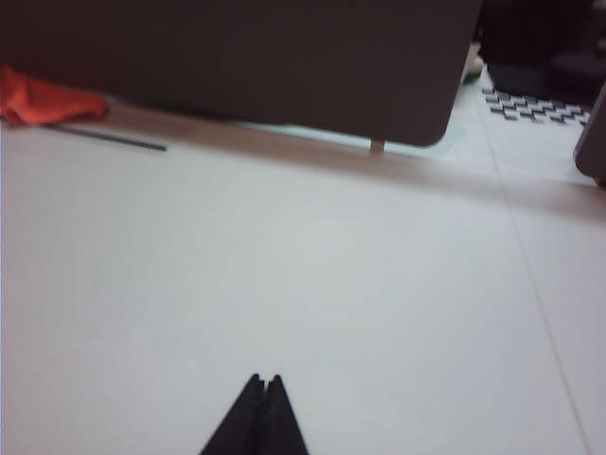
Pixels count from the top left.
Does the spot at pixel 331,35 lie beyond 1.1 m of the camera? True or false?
False.
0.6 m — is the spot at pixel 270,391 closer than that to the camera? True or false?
True.
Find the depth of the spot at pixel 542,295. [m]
That's 0.473 m.
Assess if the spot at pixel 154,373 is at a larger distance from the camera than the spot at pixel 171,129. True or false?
False.
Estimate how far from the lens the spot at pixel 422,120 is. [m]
Looks like 0.685 m.
